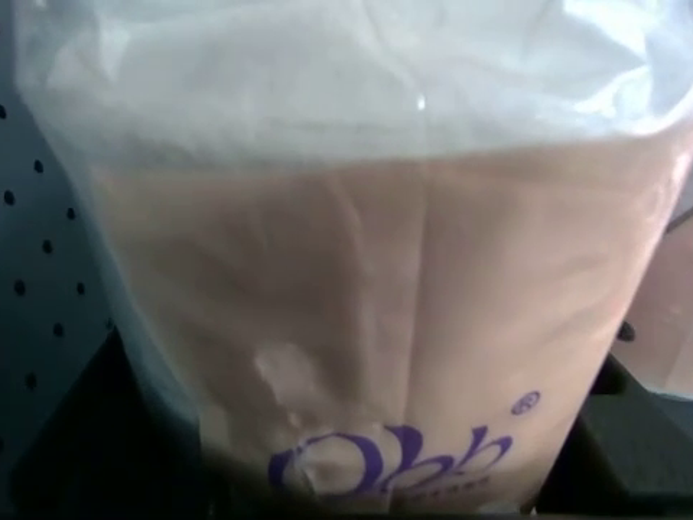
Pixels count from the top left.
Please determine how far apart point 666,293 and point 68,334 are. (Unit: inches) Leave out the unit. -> 9.2
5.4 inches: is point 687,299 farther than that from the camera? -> Yes
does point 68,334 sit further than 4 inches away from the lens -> Yes
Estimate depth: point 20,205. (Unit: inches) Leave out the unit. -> 7.1
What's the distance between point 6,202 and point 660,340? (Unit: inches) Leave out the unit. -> 10.2
